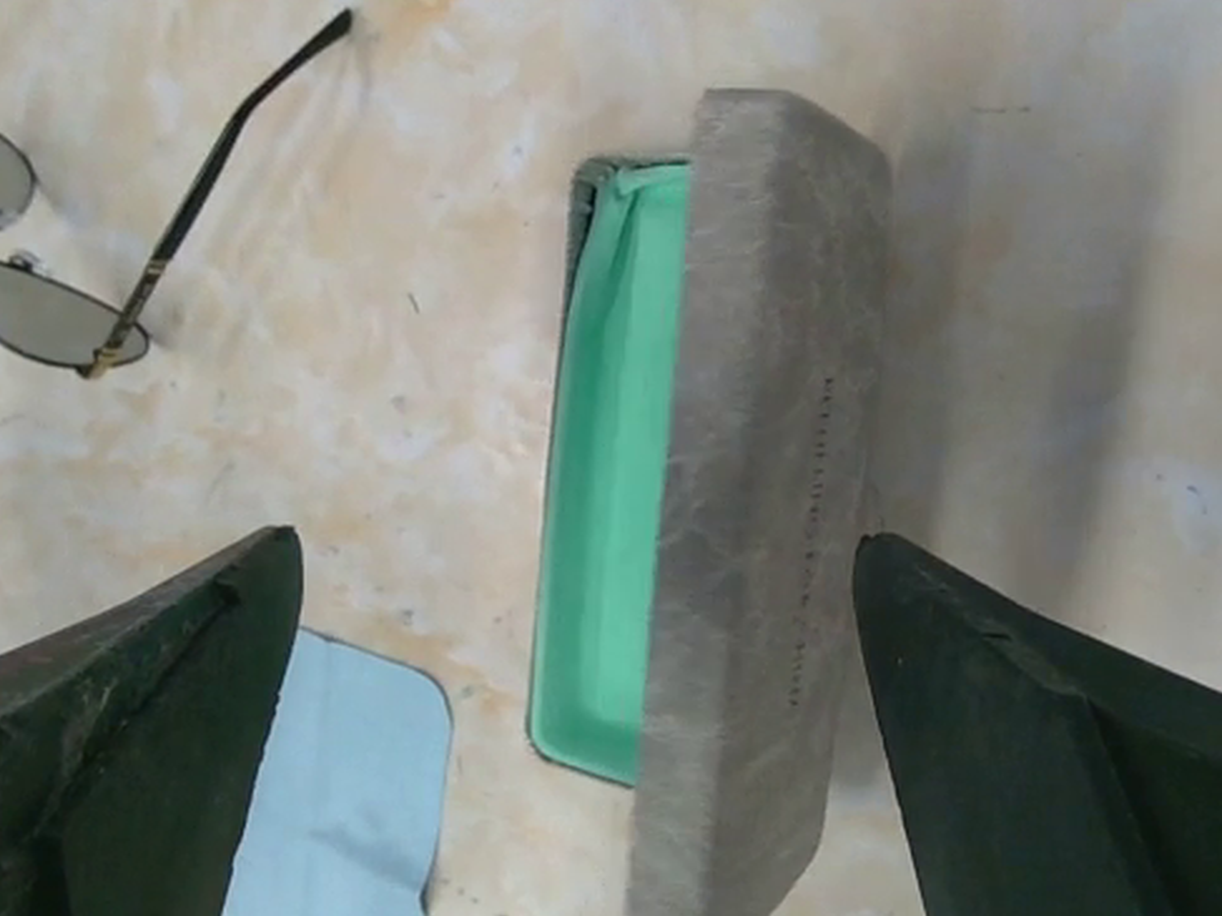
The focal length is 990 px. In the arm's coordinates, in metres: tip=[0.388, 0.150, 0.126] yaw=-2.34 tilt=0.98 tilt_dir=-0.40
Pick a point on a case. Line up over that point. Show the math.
Case: pixel (769, 555)
Where the gripper would land: (650, 530)
Error right in the picture ≈ 0.018 m
Error up in the picture ≈ -0.004 m
Picture right, in the arm's axes = (cos(yaw), sin(yaw)) = (cos(-2.34), sin(-2.34)) = (-0.696, -0.718)
Picture up, in the arm's axes = (-sin(yaw), cos(yaw)) = (0.718, -0.696)
Move = error right × picture right + error up × picture up = 0.018 × (-0.696, -0.718) + (-0.004) × (0.718, -0.696) = (-0.015, -0.010) m
Goal = tip + move = (0.388, 0.150) + (-0.015, -0.010) = (0.373, 0.140) m
Length of the move = √((-0.015)² + (-0.010)²) = 0.018 m
Lined up already (within 0.02 m)? 0.018 < 0.02, so yes
